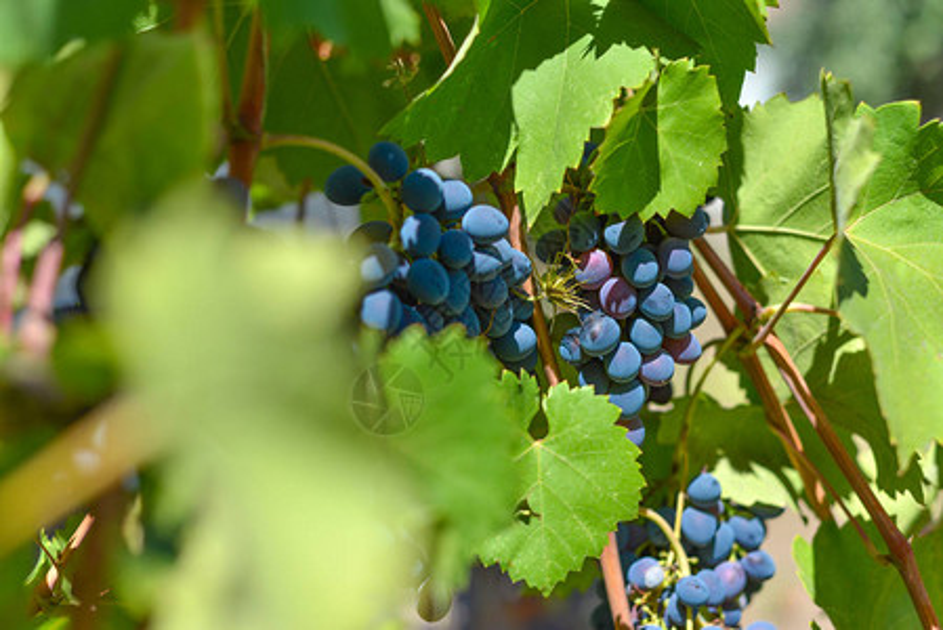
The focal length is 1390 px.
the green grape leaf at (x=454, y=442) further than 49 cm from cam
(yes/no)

No.

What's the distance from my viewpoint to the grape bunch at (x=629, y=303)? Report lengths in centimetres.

Approx. 61.4 cm.

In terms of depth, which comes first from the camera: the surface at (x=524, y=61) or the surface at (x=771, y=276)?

The surface at (x=524, y=61).

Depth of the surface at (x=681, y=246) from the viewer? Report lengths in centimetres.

Approx. 61.4 cm.

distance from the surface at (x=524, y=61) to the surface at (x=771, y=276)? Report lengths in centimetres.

Approx. 18.9 cm.

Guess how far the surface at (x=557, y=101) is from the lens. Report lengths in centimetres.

Approx. 57.8 cm.

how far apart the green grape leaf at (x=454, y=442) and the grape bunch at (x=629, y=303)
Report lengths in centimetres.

Approx. 26.3 cm.

